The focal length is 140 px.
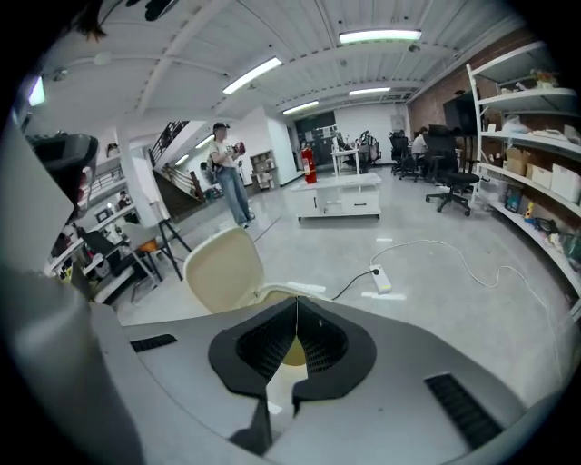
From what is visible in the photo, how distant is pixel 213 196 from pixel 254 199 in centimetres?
282.0

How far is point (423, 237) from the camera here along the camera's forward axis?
941 millimetres

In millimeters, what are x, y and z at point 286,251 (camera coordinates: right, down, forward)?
(-102, 172, 1272)

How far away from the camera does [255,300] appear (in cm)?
39.3

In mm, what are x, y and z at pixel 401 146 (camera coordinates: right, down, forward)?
(2711, -2241, 2706)

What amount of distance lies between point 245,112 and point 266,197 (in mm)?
3096

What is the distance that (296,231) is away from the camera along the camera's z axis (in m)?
1.567

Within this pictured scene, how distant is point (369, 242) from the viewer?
1.103 metres

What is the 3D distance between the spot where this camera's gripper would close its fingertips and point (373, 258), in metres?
1.009

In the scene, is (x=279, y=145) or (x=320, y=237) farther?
(x=279, y=145)

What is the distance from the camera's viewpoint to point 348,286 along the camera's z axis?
2.587 feet

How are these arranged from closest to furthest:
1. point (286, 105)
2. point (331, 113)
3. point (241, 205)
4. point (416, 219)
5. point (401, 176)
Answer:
1. point (416, 219)
2. point (241, 205)
3. point (401, 176)
4. point (286, 105)
5. point (331, 113)

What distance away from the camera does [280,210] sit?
94.56 inches

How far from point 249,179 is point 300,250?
180.18 inches

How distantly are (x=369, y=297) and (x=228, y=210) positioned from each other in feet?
12.621

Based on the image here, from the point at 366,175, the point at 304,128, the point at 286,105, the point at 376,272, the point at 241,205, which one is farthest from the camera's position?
the point at 304,128

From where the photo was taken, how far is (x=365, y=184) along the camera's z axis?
122.3 centimetres

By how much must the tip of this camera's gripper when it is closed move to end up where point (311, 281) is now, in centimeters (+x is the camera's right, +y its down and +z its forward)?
(10.4, 27.8, 78.3)

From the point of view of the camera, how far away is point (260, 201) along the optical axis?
3.510 m

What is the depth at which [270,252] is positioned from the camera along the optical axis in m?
1.319

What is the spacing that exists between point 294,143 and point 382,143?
3.580 m

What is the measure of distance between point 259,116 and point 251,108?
15.23 inches

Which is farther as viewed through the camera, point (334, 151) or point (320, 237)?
point (334, 151)

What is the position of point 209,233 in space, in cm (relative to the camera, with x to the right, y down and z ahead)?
(-159.1, 2.0, 223.4)

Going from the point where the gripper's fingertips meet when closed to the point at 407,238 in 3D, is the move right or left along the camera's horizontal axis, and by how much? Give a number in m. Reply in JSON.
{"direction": "right", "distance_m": 0.951}

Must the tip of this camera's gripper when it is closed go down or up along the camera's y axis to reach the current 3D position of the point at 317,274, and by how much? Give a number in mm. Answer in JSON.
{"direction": "down", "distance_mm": 241}

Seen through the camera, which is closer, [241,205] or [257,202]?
[241,205]
